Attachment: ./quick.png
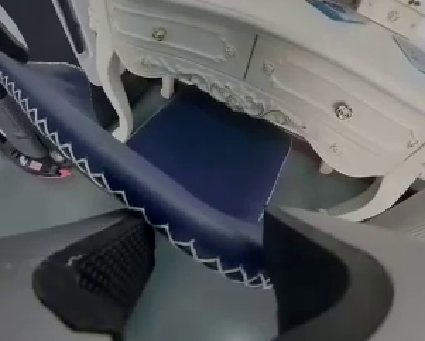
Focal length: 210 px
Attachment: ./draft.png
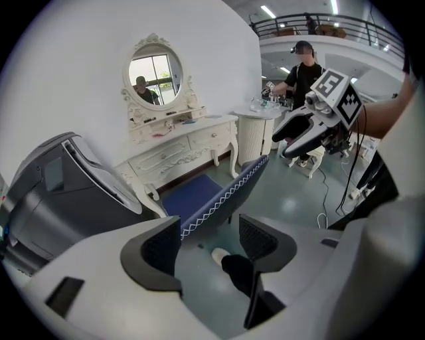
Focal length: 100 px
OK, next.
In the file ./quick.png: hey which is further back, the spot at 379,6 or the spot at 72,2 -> The spot at 72,2 is the more distant one.
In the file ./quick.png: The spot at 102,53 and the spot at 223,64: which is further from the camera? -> Probably the spot at 102,53.
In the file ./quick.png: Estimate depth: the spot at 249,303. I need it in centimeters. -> I'd say 81.4 centimetres.
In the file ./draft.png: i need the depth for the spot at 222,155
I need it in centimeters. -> Estimated at 157.3 centimetres.
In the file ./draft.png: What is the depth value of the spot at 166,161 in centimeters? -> Roughly 62.1 centimetres.
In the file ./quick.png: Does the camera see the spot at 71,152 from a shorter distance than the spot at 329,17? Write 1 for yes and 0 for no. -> 1
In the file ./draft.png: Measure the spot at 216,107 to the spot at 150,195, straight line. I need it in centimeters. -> It's about 133.3 centimetres.
